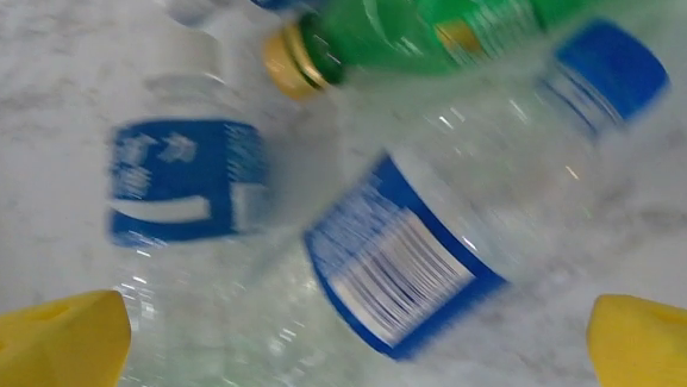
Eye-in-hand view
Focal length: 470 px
If the yellow cap seen at (291, 68) were pushed straight away from the pocari sweat bottle seen at (187, 169), which way would it move from the camera's view, right or left?
[A] right
[B] left
-> A
If the photo were cut along a vertical line running between the pocari sweat bottle seen at (187, 169) and the yellow cap seen at (291, 68), which piece would hold the yellow cap seen at (291, 68), the left or right one?
[A] left
[B] right
-> B
